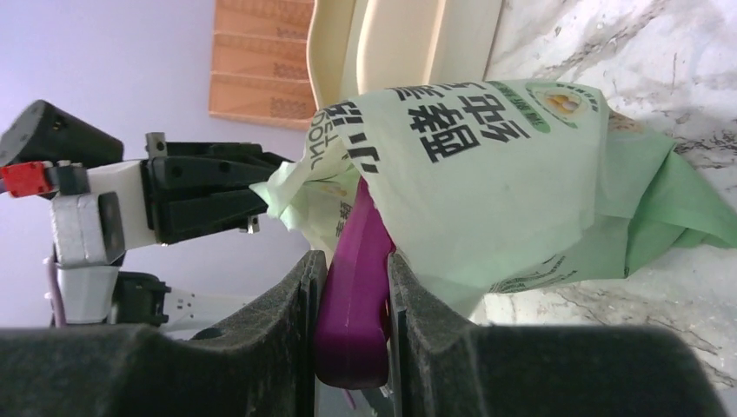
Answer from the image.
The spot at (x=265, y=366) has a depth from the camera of 2.4in.
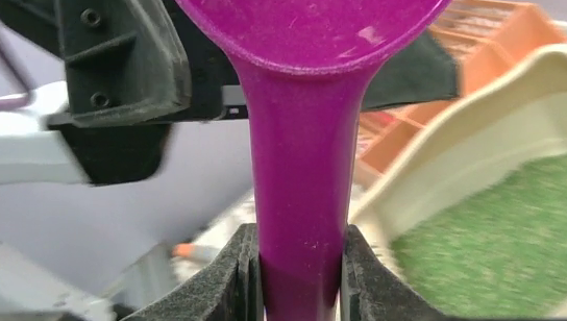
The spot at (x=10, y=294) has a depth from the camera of 17.7in.
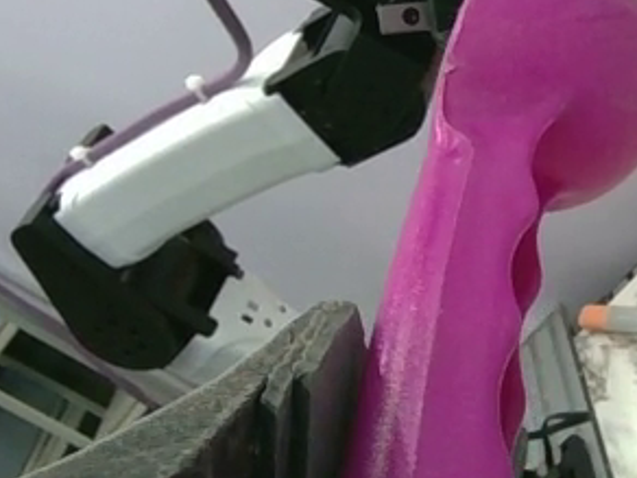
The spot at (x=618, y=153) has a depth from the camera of 7.3in.
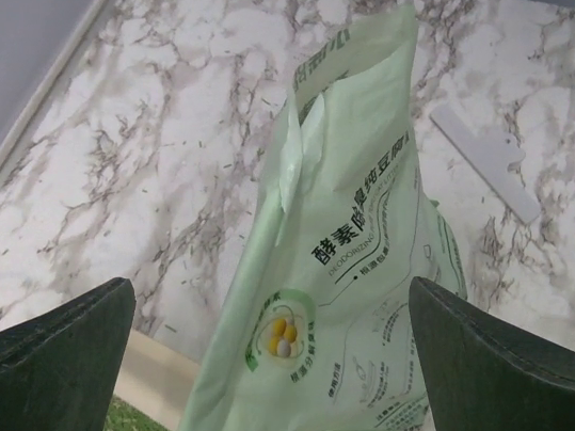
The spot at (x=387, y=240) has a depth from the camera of 9.8in.
